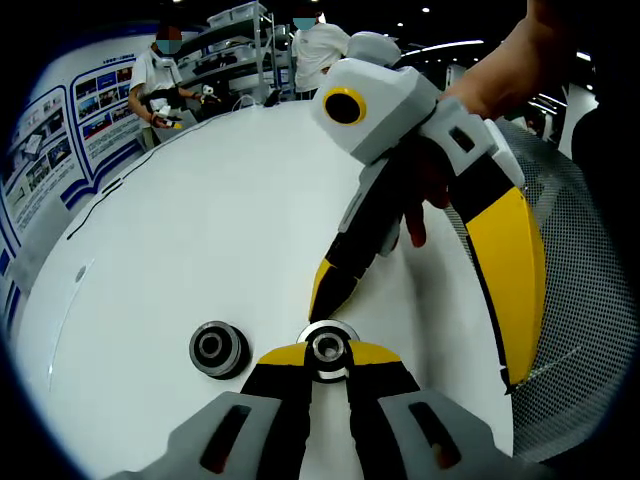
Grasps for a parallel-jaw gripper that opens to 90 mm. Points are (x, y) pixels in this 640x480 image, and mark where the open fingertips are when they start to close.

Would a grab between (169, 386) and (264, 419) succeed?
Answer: No

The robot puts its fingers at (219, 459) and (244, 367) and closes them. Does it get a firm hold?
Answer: No

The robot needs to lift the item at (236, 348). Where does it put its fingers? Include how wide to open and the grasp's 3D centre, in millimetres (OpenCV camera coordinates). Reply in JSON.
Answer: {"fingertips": [[201, 386], [244, 318]], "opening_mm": 66, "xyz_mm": [-75, 79, 129]}

